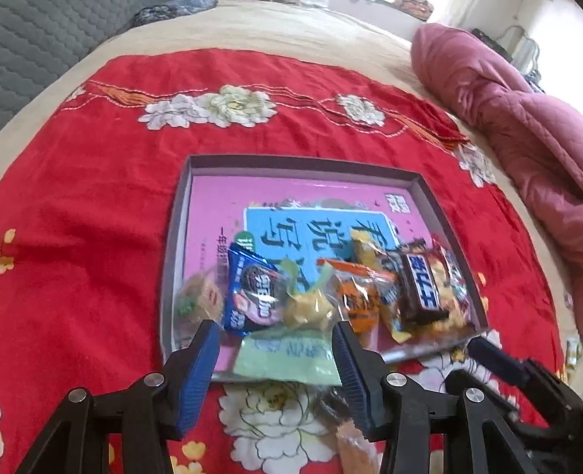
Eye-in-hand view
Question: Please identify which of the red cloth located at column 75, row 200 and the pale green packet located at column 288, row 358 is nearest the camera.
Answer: The pale green packet sits closer.

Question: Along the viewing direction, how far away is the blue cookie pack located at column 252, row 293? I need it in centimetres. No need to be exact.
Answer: Close to 20 centimetres.

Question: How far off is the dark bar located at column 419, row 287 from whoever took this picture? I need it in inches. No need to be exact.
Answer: It's about 8 inches away.

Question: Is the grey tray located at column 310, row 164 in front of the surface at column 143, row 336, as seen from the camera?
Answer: nope

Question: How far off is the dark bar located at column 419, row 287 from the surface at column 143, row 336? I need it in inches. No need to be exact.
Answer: Close to 9 inches.

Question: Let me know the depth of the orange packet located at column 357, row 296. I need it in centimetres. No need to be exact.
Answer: Looks like 20 centimetres.

